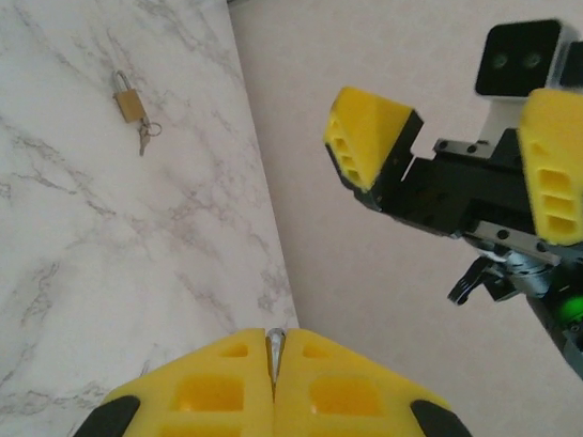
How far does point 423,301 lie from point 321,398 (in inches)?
27.55

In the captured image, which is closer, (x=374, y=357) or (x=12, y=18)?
(x=12, y=18)

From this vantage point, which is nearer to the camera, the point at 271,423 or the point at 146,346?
the point at 271,423

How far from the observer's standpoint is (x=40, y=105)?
0.252 meters

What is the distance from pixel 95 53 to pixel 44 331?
222 millimetres

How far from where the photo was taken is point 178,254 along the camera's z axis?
374 millimetres

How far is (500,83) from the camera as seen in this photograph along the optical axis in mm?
243

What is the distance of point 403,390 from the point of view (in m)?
0.068

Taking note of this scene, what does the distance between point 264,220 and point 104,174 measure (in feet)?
1.268

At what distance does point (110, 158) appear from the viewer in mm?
310

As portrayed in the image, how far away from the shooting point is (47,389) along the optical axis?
20.8cm

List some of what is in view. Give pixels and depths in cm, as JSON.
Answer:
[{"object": "key", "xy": [274, 349], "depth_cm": 8.1}]

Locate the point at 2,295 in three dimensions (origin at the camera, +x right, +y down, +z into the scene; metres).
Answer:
(-0.142, 0.038, 0.197)

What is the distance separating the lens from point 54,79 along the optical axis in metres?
0.271

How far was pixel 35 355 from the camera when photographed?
20.6cm

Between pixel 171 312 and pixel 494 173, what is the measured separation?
0.845ft

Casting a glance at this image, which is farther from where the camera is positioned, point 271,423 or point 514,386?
point 514,386

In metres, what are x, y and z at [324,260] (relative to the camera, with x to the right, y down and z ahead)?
(0.059, 0.076, 0.765)
